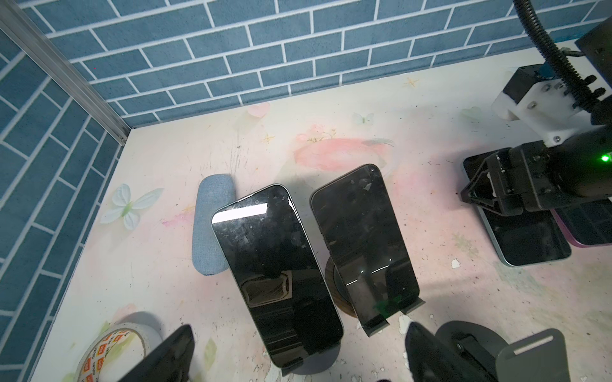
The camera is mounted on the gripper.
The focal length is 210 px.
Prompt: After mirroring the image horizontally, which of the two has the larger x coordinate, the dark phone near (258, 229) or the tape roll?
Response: the tape roll

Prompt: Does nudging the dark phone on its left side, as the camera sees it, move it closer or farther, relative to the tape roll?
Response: farther

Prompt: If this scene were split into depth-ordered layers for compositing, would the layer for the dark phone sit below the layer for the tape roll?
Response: no

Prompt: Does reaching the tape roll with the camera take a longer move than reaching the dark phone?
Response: yes

